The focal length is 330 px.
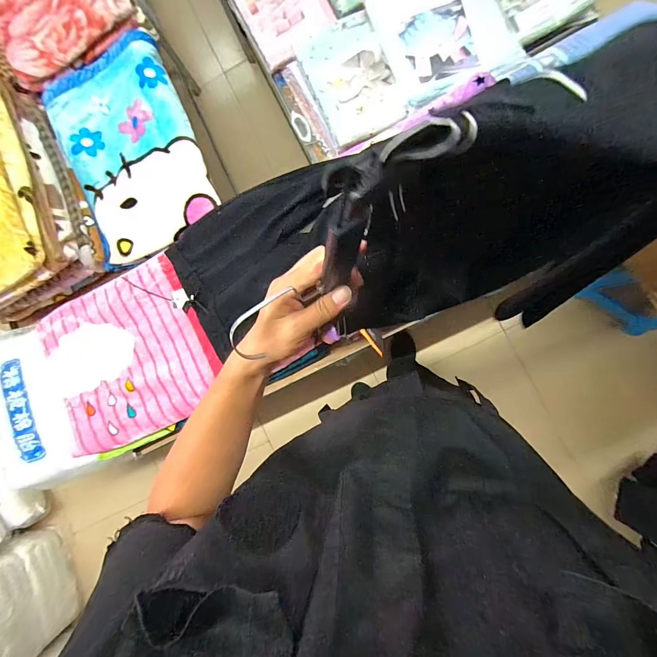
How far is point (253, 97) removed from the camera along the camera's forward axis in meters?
1.679

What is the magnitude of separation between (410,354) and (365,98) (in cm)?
99.2

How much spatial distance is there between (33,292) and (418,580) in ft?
4.611

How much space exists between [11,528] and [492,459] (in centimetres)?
229.2

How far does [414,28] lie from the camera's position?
35.60 inches

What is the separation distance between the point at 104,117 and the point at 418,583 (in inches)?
59.49

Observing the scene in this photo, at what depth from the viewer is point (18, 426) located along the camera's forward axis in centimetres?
114.3

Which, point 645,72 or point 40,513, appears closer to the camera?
point 645,72

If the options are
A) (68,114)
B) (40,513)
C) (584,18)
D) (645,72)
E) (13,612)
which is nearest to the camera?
(645,72)

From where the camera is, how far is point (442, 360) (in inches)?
59.01

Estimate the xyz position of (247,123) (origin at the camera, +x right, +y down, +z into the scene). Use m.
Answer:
(-0.419, -1.064, 1.689)

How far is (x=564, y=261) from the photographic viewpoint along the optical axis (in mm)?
612

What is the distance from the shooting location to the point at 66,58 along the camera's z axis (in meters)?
1.063

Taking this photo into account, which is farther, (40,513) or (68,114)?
(40,513)

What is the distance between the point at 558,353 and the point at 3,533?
2675 mm

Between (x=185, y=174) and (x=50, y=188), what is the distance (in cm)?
41.3

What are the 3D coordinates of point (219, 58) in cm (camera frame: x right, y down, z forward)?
(-55.1, -136.5, 164.6)

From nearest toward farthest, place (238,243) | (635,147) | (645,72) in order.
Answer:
(645,72)
(635,147)
(238,243)

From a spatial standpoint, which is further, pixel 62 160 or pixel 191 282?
pixel 62 160

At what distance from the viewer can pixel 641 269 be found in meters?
1.022

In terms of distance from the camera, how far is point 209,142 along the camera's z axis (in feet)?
4.872

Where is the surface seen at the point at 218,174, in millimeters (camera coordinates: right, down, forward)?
(-499, -702, 1485)

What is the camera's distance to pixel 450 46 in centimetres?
90.6
